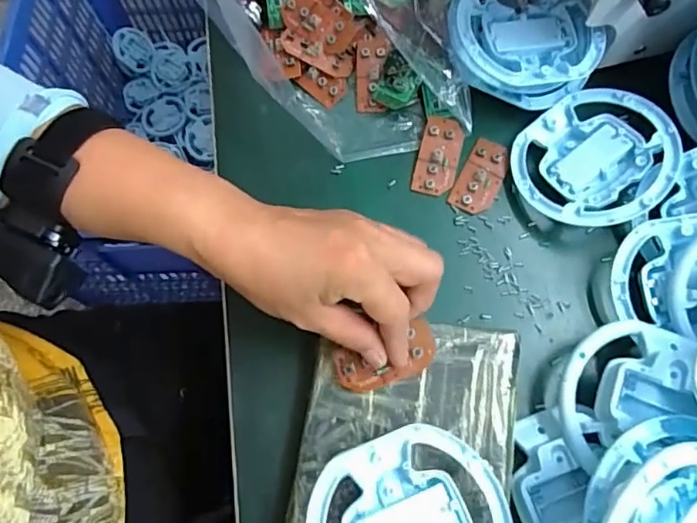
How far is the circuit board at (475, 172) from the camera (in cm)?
42.2
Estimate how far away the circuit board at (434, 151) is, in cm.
42.8
